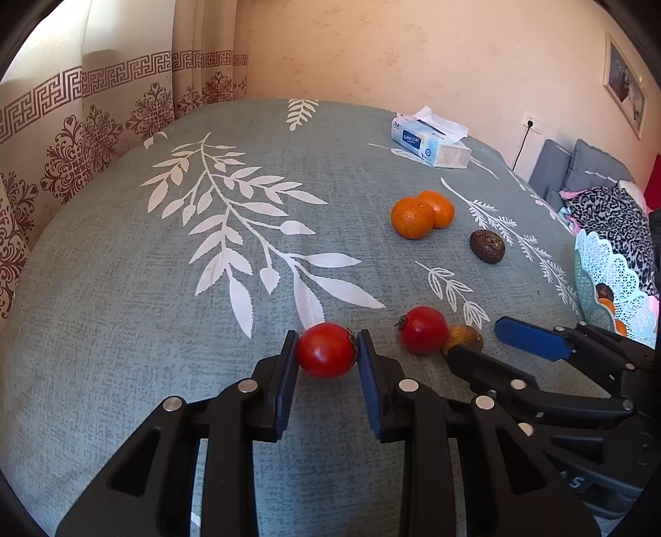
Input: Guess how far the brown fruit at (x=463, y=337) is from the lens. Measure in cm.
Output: Roughly 13.3cm.
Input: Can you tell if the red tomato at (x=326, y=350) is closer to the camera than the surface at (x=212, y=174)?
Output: Yes.
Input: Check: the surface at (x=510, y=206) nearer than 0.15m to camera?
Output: No.
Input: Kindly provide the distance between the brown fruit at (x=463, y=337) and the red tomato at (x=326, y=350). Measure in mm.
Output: Estimated: 85mm.
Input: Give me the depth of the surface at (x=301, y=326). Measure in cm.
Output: Its depth is about 14.8cm.
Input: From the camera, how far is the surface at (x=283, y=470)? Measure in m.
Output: Approximately 0.090m.
